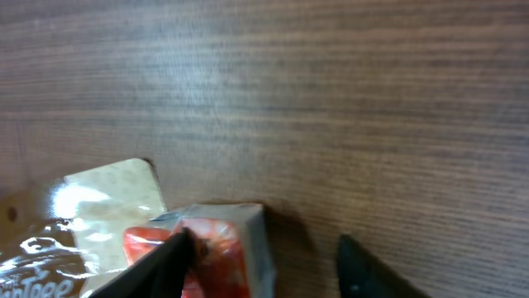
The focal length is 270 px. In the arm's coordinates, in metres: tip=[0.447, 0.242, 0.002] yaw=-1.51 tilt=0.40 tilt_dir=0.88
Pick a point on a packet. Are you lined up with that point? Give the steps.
Packet: pixel (232, 273)
Where the gripper would land: (261, 246)
Gap right in the picture ≈ -0.006 m
Gap up in the picture ≈ -0.006 m
Picture right, in the arm's axes = (cos(yaw), sin(yaw)) = (cos(-1.51), sin(-1.51)) = (0.061, -0.998)
Picture up, in the arm's axes = (-sin(yaw), cos(yaw)) = (0.998, 0.061)
Move = gap right * picture right + gap up * picture up = -0.006 * (0.061, -0.998) + (-0.006) * (0.998, 0.061) = (-0.006, 0.006) m
New position = tip + move = (0.447, 0.242) + (-0.006, 0.006) = (0.441, 0.248) m
Distance to move = sqrt((-0.006)^2 + 0.006^2) = 0.008 m
Lined up (within 0.02 m)? 0.008 < 0.02, so yes
